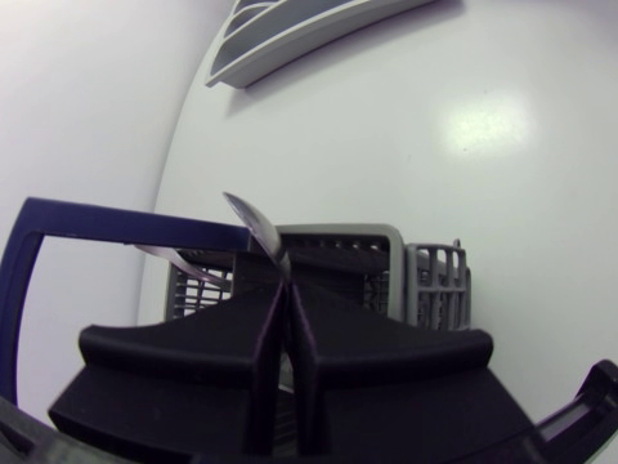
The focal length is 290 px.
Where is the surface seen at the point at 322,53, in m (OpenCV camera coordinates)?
(0.019, -0.208, 0.297)

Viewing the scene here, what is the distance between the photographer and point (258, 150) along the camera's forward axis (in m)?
0.340

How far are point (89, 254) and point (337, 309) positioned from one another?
59.9 centimetres

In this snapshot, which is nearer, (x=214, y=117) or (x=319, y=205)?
(x=319, y=205)

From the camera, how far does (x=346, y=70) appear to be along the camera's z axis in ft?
0.874

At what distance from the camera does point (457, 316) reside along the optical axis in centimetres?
11.2

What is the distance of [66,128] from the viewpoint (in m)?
0.414

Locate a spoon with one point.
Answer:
(254, 226)

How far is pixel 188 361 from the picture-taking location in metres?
0.038

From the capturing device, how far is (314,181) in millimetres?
267

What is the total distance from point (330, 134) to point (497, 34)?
0.185m

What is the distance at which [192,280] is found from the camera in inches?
7.02

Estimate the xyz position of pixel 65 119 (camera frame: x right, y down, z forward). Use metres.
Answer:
(-0.498, -0.223, 0.409)

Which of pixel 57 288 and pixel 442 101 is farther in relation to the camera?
pixel 57 288

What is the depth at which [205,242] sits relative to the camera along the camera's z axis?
10.1 centimetres

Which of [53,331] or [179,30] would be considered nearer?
[53,331]

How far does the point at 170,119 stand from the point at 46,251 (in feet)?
1.363

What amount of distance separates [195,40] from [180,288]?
75.6cm
